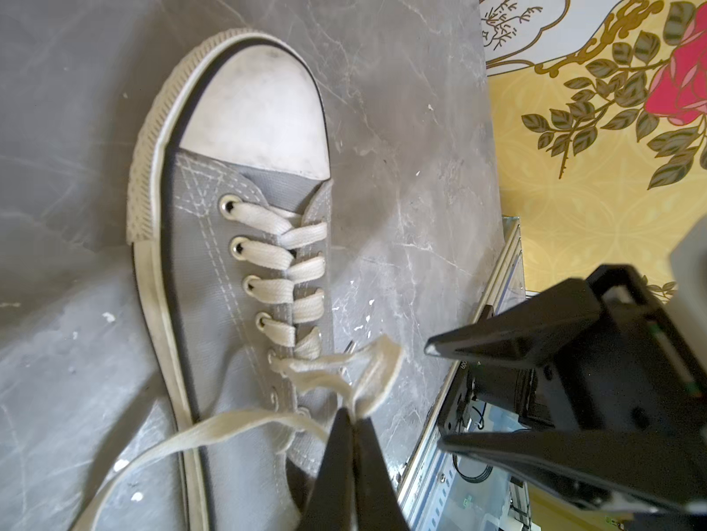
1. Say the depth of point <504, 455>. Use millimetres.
121 millimetres
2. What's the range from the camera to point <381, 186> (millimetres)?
247 millimetres
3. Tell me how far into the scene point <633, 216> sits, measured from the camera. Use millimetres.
487 millimetres
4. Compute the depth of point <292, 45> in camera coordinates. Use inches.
6.7 inches
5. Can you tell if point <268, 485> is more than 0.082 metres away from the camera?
yes
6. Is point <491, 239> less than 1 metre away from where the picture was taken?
yes
